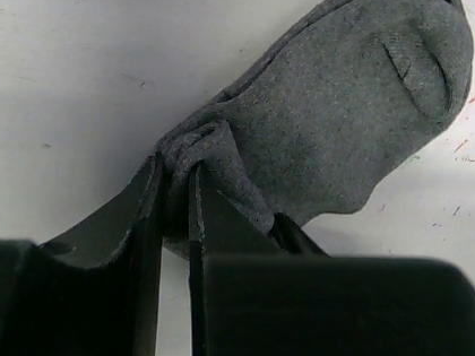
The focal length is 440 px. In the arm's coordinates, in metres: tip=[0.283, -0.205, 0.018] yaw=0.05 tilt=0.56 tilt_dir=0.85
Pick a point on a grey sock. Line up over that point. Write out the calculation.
Grey sock: at (365, 79)
Where the gripper would land: (179, 168)
Offset right in the picture ≈ 0.075 m
Offset up in the picture ≈ 0.020 m
Picture right, in the arm's axes = (cos(yaw), sin(yaw)) = (cos(0.05), sin(0.05)) = (0.999, 0.050)
Picture up, in the arm's axes = (-sin(yaw), cos(yaw)) = (-0.050, 0.999)
Move = offset right × picture right + offset up × picture up = 0.075 × (0.999, 0.050) + 0.020 × (-0.050, 0.999) = (0.074, 0.024) m
New position = tip + move = (0.283, -0.205) + (0.074, 0.024) = (0.357, -0.181) m
Distance to move = √(0.074² + 0.024²) = 0.078 m
Already lined up (within 0.02 m)? 0.078 ≥ 0.02, so no
